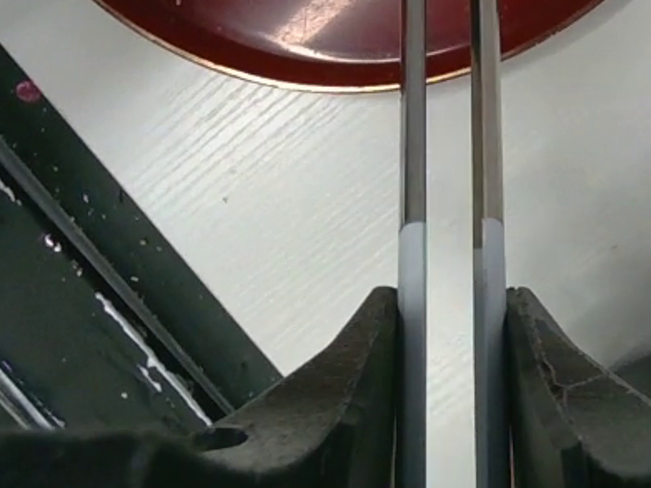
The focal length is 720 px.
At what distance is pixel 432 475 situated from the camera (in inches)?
12.91

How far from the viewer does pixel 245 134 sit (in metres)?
0.31

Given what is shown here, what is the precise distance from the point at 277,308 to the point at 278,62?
0.11m

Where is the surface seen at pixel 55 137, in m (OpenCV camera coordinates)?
(-0.117, -0.048, 0.345)

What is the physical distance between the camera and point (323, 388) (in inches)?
3.69

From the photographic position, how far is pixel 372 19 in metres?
0.28

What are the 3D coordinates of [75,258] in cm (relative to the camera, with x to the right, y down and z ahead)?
(-10.9, 0.6, 34.8)

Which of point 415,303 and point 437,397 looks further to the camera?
point 437,397

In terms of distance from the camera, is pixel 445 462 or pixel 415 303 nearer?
pixel 415 303

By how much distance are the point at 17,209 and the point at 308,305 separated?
136 millimetres

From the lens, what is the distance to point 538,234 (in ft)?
0.95

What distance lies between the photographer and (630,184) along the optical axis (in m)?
0.28

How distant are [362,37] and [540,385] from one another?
223 millimetres

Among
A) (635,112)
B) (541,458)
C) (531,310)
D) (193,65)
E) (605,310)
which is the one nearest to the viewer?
(541,458)

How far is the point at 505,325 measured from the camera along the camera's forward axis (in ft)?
0.40

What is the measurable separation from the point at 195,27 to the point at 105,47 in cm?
4.4

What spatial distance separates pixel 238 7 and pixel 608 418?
258 mm

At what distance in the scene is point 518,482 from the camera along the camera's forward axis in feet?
0.36

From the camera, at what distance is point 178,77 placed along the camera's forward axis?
0.32 m

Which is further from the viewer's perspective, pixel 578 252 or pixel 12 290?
pixel 12 290

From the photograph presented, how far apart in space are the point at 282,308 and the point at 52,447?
11.41 inches

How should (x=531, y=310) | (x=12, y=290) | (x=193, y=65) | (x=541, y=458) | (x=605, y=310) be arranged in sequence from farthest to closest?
1. (x=12, y=290)
2. (x=193, y=65)
3. (x=605, y=310)
4. (x=531, y=310)
5. (x=541, y=458)

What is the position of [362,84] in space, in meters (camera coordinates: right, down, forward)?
(0.015, -0.061, 0.276)
